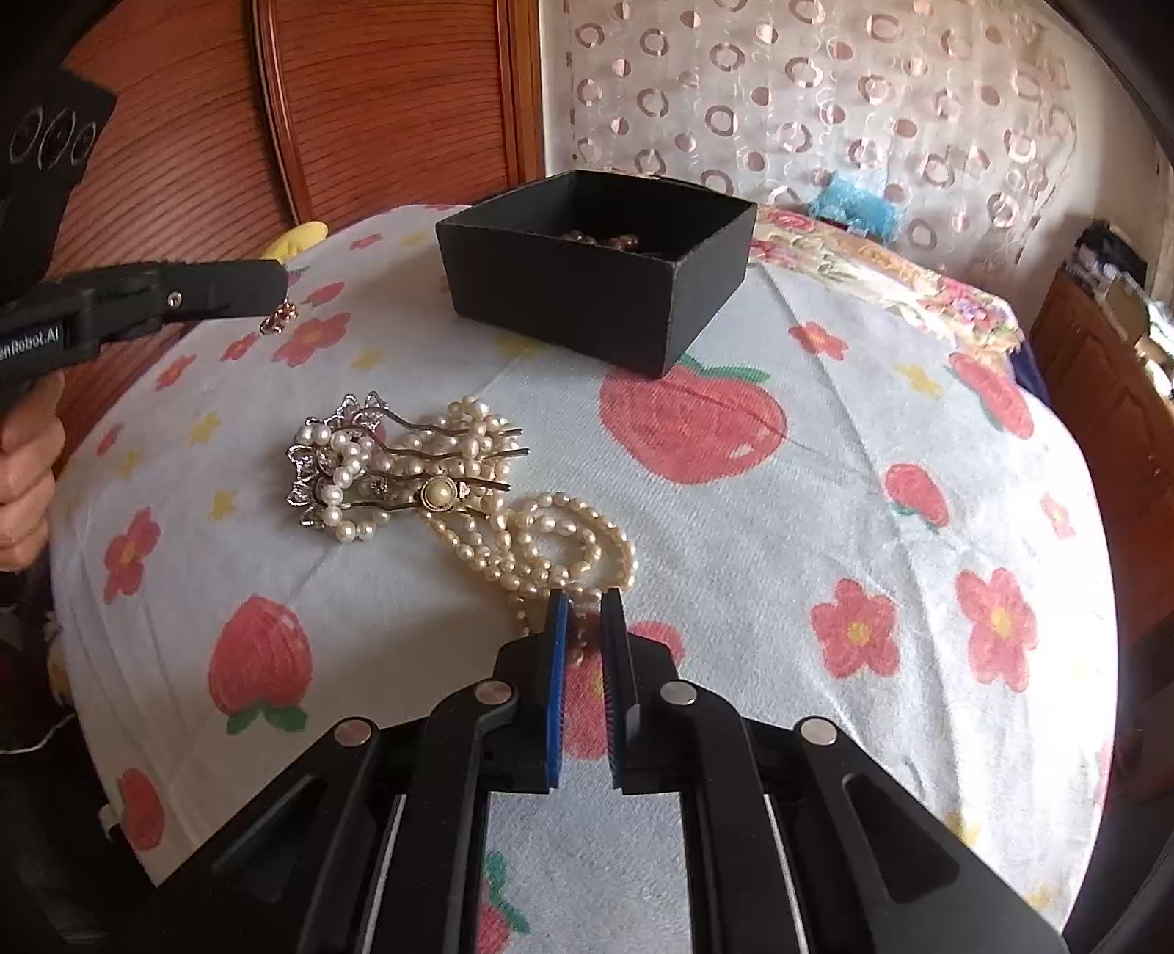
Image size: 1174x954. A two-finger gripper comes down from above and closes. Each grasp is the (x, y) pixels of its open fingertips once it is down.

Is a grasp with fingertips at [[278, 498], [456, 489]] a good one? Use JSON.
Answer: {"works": true}

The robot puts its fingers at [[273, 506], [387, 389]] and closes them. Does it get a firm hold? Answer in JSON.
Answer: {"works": true}

